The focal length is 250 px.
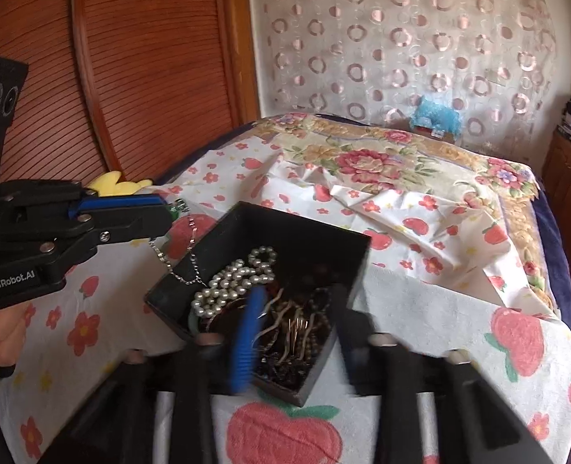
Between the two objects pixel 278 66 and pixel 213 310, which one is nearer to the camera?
pixel 213 310

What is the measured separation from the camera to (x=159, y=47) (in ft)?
2.29

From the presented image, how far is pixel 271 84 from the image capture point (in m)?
1.97

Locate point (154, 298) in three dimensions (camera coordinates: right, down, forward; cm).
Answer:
(-9.8, 4.9, 16.7)

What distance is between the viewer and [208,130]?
3.626 ft

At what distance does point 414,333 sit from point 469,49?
1.91m

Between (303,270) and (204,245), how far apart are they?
8.9 centimetres

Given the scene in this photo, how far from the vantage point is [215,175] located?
831mm

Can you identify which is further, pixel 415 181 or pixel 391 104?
pixel 391 104

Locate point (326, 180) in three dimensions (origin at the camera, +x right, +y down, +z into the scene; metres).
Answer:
(0.136, -0.173, 0.827)

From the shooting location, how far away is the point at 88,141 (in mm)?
642

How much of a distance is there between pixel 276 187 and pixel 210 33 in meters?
0.88

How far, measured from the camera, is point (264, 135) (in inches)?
43.62

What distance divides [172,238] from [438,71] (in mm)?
1915

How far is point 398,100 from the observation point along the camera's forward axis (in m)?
1.56

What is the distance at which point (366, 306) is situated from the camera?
202mm

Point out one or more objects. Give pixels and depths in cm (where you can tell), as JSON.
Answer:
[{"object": "black box", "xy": [297, 239], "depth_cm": 22.0}, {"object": "strawberry sheet", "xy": [440, 321], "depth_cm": 17.8}, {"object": "silver chain", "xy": [181, 256]}, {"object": "white pearl string", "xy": [231, 280]}]

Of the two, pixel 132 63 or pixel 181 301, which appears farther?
pixel 132 63
